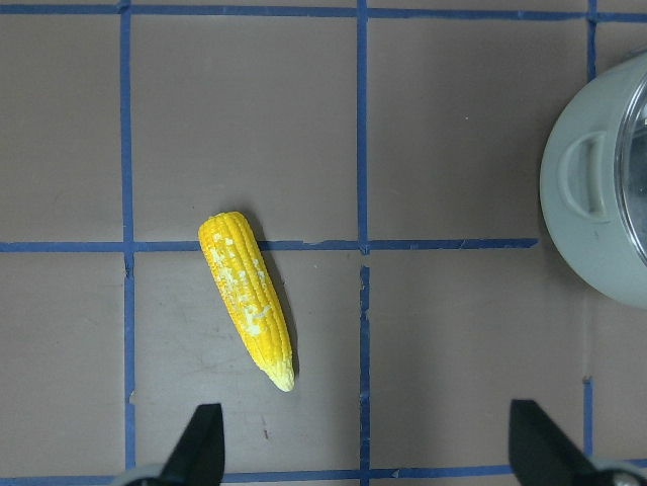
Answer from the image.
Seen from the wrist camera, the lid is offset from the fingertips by 8.9 inches to the right.
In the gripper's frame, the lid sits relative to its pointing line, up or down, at 4.7 inches up.
